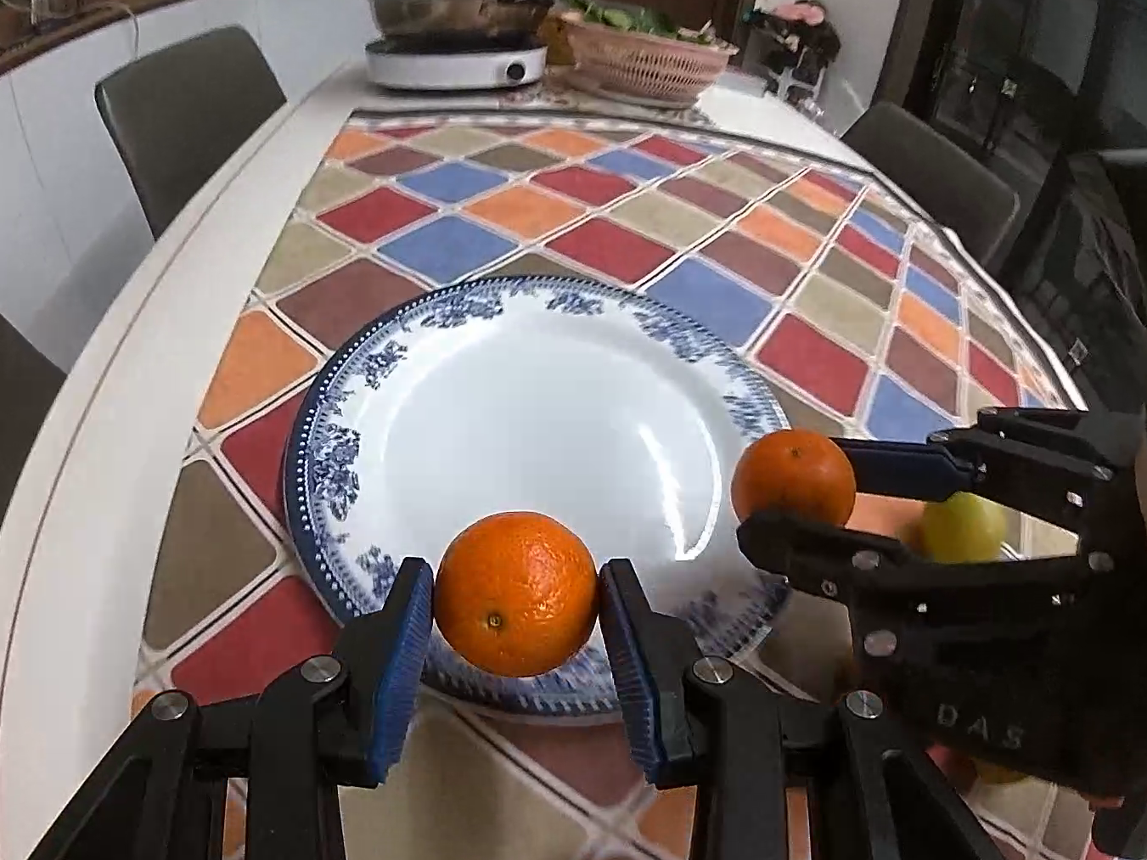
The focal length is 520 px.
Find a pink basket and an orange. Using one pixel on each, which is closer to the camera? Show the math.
Pink basket: at (637, 64), depth ≈ 50.7 cm
Orange: at (514, 604), depth ≈ 10.8 cm
Comparison: 10.8 < 50.7
Closer: orange
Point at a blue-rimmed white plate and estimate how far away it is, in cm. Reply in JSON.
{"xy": [580, 401], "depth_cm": 23.6}
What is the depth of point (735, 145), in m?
0.516
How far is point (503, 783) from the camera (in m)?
0.141
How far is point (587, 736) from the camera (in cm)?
15.2
